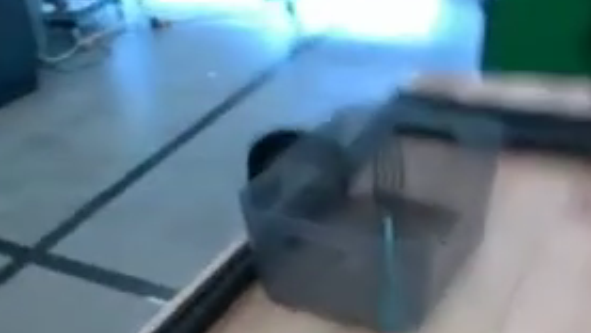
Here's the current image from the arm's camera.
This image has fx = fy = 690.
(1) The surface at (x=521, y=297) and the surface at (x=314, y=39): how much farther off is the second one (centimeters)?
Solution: 322 centimeters farther.
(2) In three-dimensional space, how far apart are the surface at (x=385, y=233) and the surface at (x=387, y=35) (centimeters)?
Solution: Around 318 centimeters, point to point.
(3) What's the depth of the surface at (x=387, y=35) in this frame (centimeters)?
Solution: I'd say 364 centimeters.
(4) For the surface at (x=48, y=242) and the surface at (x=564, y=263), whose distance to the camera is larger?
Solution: The surface at (x=48, y=242) is the more distant one.
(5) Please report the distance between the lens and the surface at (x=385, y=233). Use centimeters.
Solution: Approximately 56 centimeters.
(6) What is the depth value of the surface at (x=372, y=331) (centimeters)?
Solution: Depth: 47 centimeters.
